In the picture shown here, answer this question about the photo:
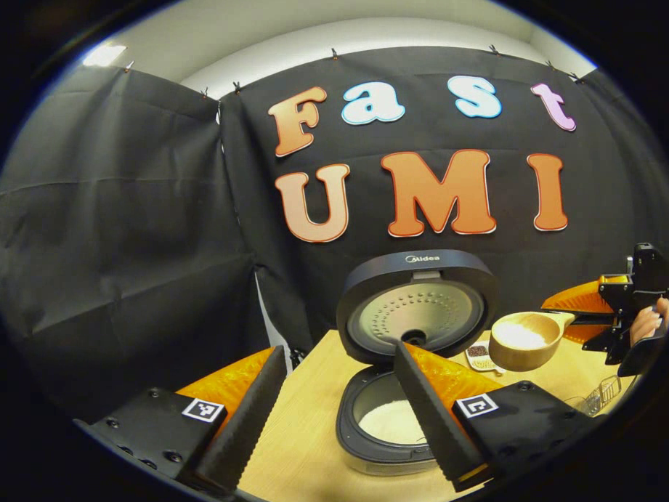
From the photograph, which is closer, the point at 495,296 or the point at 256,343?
the point at 495,296

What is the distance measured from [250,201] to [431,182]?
778mm

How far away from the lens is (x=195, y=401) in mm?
61

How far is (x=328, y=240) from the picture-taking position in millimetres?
904

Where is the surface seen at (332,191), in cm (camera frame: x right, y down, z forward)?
(-0.8, -25.4, 84.8)

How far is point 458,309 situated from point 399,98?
0.83 m

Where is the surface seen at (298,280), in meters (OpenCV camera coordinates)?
(-0.167, 0.159, 1.076)

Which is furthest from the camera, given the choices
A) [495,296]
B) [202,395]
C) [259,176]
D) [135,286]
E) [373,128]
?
[259,176]

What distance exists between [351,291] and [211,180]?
3.020 ft

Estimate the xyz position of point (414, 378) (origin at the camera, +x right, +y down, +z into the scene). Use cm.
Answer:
(4.2, 7.6, 10.0)

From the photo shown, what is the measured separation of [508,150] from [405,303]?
2.343 feet

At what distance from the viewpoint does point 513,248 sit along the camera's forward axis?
1.981ft

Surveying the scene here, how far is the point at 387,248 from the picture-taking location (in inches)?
31.51

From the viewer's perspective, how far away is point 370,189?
0.78 m

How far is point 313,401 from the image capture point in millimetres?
462

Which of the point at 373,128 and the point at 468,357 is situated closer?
the point at 468,357

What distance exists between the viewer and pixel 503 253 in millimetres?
623

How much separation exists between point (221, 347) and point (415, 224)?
0.93m

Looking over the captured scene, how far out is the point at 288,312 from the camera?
1.13 meters

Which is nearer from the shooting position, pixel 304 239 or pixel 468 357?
pixel 468 357

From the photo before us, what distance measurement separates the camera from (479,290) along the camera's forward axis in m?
0.24

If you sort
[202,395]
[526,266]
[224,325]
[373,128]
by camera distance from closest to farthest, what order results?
[202,395], [526,266], [373,128], [224,325]

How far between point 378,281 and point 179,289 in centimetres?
71.0
